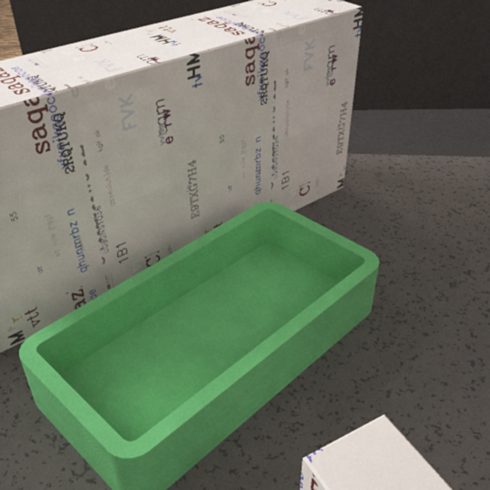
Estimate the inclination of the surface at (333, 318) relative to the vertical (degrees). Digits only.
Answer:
0
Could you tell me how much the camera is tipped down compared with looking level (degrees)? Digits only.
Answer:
38
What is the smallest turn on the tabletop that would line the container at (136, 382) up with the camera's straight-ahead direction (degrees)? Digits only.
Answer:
45
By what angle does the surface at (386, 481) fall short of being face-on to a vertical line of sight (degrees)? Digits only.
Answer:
0
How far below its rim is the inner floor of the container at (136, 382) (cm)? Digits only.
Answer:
2.4
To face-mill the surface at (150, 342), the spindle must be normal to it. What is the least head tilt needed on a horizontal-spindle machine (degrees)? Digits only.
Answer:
90
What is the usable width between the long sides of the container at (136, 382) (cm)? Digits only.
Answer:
6.8
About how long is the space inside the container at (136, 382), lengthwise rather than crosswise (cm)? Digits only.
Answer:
14.8
